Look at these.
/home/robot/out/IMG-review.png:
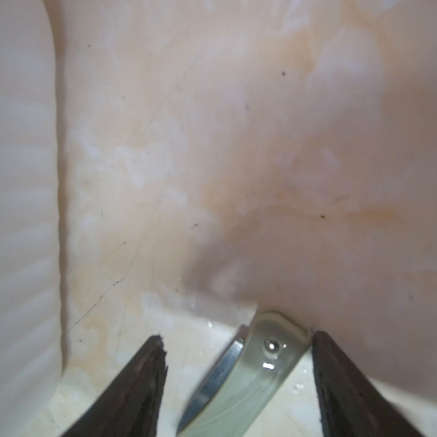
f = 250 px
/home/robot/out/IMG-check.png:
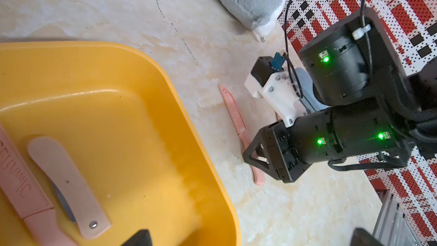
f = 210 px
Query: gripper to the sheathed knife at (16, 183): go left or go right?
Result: left
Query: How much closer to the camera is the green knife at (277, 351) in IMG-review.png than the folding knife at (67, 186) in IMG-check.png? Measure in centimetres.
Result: 9.2 cm
